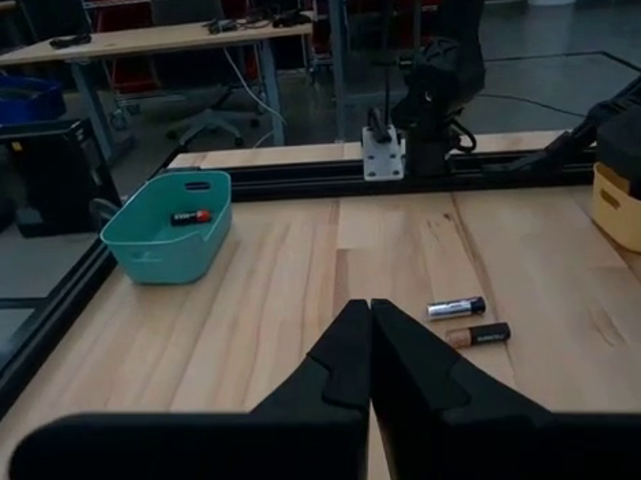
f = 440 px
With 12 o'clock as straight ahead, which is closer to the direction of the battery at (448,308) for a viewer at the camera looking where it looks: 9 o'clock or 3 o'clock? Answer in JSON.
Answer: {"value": "3 o'clock"}
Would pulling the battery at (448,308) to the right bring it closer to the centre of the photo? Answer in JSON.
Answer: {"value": "no"}
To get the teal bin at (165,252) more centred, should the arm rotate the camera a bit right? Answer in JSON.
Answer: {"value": "no"}
